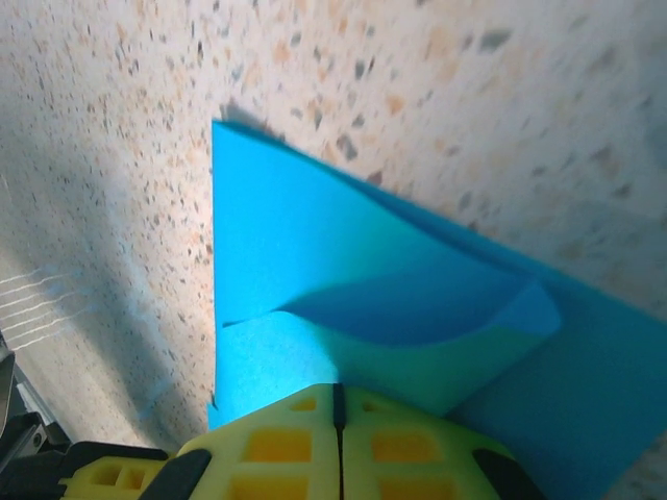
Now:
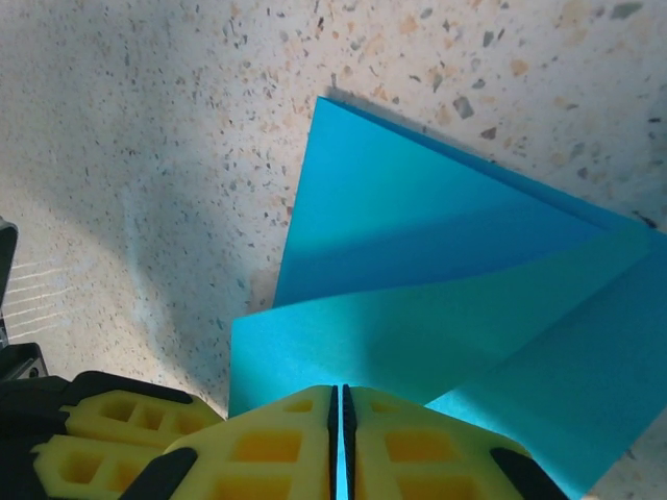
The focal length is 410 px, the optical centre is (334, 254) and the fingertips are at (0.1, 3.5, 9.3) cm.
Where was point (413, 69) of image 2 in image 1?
[293, 102]
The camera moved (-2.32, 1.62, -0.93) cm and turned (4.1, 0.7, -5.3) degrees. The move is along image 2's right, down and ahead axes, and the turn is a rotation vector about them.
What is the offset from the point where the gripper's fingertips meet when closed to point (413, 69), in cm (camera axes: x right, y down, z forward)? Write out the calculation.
Match in image 1: (293, 102)
Lens distortion: small
With the camera's turn undone = (293, 102) rotated by (-4.1, -0.7, 5.3) degrees = (302, 131)
Parallax in x = 302 - 413 = -111 px
Pixels from centre = 302 - 334 = -32 px
Depth = (focal length * move right - pixels from centre * move ahead) / parallax = (410 * (-2.32) - (-32) * (-0.93)) / (-111) = (-951.2 - 29.76) / (-111) = -980.96 / (-111) = 8.8 cm
Right of the camera = (x - centre x) * depth / focal length = (413 - 334) * 8.8 / 410 = 1.7 cm
Down from the camera = (y - centre y) * depth / focal length = (69 - 254) * 8.8 / 410 = -4.0 cm
From the fingertips = (right, down, depth) - fingertips = (1.7, -4.0, 8.8) - (0.1, 3.5, 9.3) = (1.6, -7.5, -0.5) cm
Between the fingers? no
